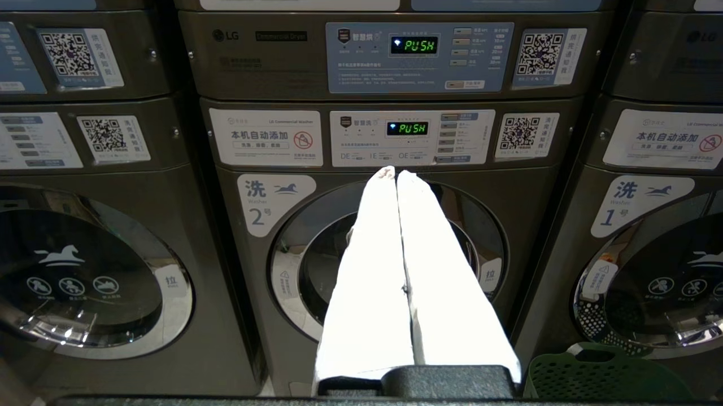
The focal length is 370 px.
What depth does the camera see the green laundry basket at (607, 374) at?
39.2 in.
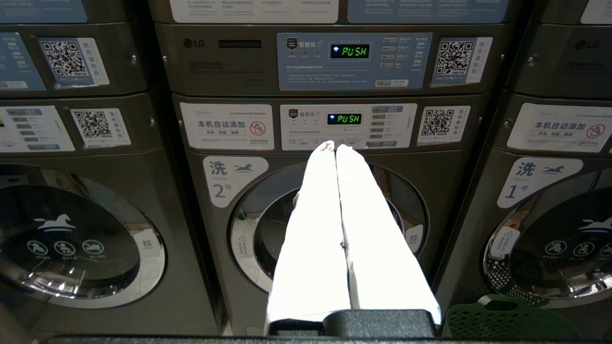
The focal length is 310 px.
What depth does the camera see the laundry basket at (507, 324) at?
40.0 in.
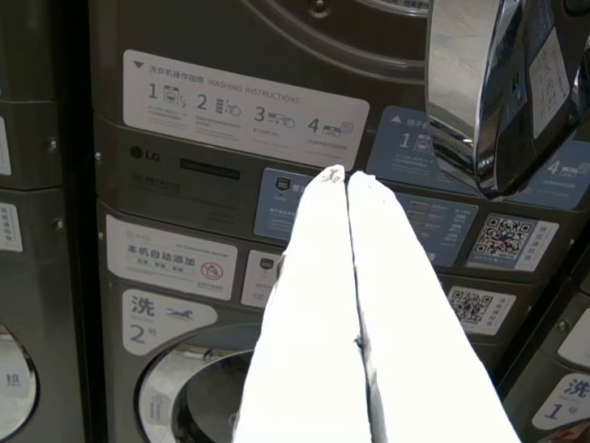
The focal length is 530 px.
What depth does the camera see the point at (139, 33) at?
23.0 in.
